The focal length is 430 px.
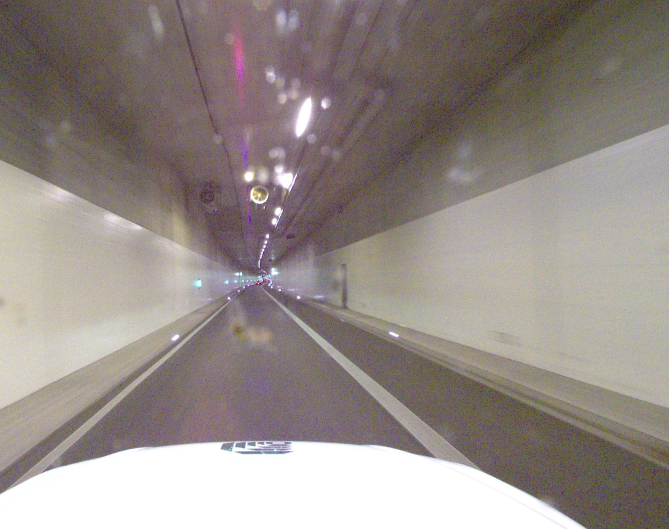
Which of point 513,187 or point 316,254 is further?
point 316,254

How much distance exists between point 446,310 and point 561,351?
3.80 m

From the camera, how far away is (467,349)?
372 inches

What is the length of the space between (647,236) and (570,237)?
118 cm

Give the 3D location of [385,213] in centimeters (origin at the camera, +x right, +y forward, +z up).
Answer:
(152, 1513, 167)

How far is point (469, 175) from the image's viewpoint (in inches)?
376

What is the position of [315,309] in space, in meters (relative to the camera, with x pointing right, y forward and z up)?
(-1.16, 22.48, -2.29)

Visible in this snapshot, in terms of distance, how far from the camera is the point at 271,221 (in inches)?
1177

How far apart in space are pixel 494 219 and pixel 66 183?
7.63 meters

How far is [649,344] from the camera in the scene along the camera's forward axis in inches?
224

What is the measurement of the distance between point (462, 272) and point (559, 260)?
9.72 feet

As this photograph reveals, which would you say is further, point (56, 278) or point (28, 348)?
point (56, 278)

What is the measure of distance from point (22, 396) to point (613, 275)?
7.66 metres

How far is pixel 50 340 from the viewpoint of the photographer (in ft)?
18.6

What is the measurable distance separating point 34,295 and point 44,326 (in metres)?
0.50

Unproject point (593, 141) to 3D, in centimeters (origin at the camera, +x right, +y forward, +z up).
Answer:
(321, 639, 155)

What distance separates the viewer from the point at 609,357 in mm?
6241

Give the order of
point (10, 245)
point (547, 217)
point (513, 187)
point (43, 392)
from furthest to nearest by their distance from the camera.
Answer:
1. point (513, 187)
2. point (547, 217)
3. point (43, 392)
4. point (10, 245)

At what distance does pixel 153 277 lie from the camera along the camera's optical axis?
12.2m

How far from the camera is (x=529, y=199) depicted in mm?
7671

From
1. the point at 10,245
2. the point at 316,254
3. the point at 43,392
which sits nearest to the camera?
the point at 10,245

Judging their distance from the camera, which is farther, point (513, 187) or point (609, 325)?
point (513, 187)

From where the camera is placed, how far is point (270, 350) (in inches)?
372
